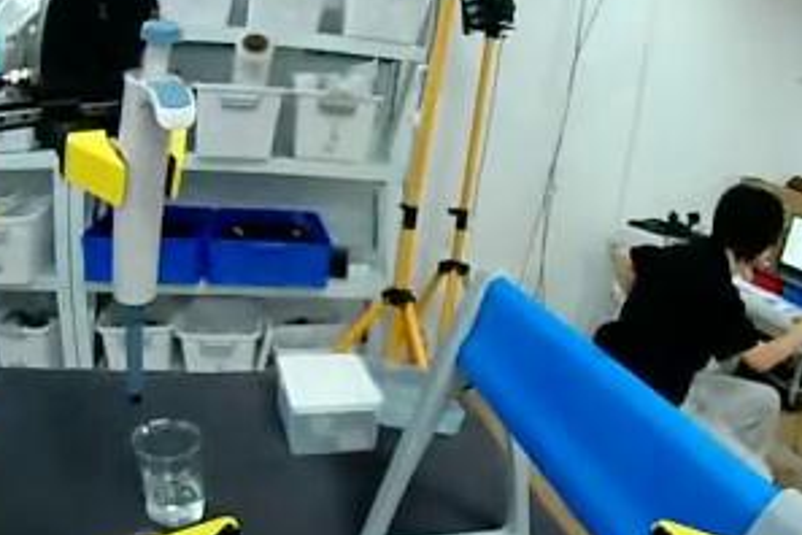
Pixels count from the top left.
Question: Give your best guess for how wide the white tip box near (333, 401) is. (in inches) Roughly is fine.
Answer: Close to 5 inches.

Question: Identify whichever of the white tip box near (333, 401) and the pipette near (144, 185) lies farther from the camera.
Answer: I think the white tip box.

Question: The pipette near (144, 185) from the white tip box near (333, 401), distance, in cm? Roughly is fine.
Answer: roughly 42 centimetres

